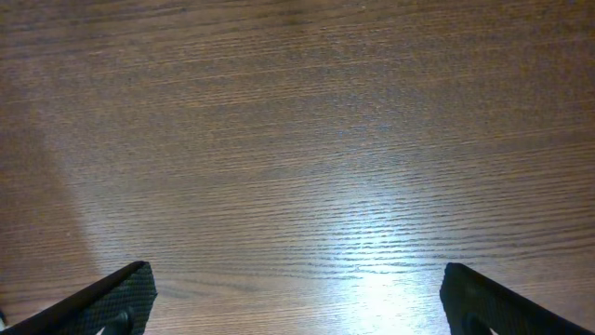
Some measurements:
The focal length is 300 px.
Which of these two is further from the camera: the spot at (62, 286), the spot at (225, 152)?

spot at (62, 286)

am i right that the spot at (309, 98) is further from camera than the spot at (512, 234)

No.

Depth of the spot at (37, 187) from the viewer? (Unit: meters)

0.188

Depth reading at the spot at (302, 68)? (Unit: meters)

0.167

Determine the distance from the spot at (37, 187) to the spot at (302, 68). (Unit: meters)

0.180

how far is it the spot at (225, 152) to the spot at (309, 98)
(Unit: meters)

0.059

